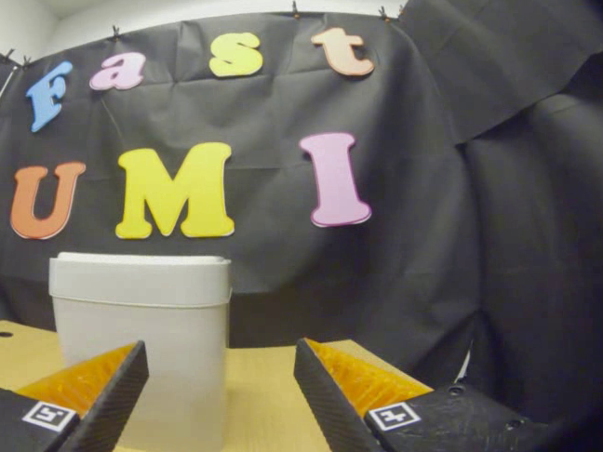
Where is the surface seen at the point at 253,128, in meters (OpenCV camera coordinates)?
(-0.131, -0.328, 0.835)

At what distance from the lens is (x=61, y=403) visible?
62mm

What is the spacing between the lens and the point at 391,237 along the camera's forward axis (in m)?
0.801

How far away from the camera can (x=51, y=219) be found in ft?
2.263

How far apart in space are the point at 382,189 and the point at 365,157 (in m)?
0.111

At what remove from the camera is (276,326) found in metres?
0.756

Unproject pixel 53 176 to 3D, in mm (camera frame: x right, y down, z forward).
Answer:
(-804, -190, 716)

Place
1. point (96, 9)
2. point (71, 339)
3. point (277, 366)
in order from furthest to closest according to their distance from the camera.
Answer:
1. point (96, 9)
2. point (277, 366)
3. point (71, 339)

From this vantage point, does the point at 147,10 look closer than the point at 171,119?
No

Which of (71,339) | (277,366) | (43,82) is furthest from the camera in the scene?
(43,82)

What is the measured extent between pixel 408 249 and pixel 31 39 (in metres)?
2.592

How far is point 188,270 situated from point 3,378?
540 millimetres

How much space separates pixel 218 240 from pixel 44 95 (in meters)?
1.023

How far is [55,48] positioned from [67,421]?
2415 mm

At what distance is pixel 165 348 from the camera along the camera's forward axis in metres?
0.241

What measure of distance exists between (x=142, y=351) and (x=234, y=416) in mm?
374

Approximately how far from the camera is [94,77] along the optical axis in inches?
31.31

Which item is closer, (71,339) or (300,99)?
(71,339)

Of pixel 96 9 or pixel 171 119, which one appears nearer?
pixel 171 119

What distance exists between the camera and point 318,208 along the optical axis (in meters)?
0.783

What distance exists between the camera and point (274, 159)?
0.817 meters

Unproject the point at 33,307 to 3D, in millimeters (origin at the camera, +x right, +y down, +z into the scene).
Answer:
(-832, 320, 631)

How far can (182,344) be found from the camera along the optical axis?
247mm
